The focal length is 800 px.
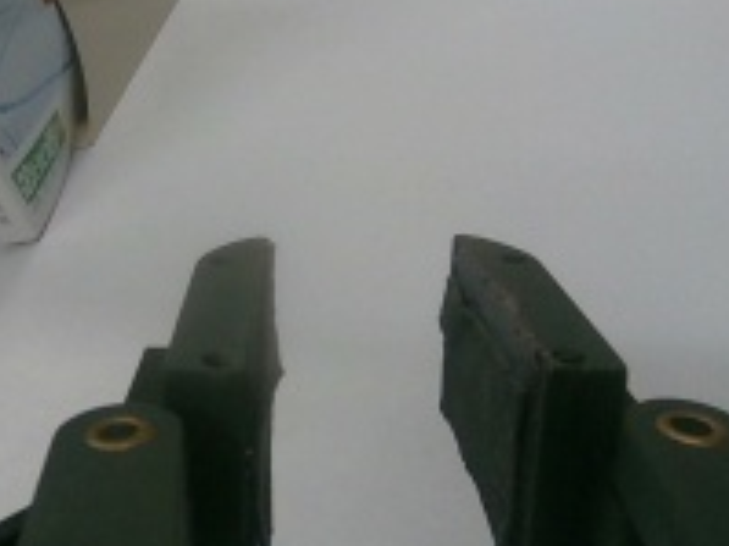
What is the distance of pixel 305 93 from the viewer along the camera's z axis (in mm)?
318

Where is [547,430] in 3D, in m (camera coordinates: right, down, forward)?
(0.017, 0.015, 0.076)

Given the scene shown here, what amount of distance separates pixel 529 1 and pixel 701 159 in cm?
11.9

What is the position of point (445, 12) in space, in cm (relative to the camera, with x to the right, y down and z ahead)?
(3.3, -10.9, 33.4)

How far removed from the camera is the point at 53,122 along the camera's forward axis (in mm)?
307

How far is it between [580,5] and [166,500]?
0.960ft

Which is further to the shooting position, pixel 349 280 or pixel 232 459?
pixel 349 280

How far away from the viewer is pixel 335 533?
0.181 meters

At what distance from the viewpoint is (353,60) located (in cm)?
32.6

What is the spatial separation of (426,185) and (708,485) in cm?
19.8

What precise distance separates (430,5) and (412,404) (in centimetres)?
20.4

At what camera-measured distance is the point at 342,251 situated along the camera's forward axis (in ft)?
0.806

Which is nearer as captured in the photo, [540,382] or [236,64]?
[540,382]

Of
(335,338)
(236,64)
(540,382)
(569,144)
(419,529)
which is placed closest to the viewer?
(540,382)

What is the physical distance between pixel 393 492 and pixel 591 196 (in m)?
0.106

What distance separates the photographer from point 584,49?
0.289 m

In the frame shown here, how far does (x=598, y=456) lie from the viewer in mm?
77

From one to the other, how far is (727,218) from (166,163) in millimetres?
197

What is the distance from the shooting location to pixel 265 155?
11.54 inches

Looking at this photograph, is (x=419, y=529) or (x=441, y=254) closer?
(x=419, y=529)

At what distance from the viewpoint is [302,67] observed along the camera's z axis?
1.093 feet

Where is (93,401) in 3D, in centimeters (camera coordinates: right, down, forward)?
(-7.9, 3.7, 22.6)

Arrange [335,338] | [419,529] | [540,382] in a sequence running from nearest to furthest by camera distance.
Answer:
[540,382] → [419,529] → [335,338]
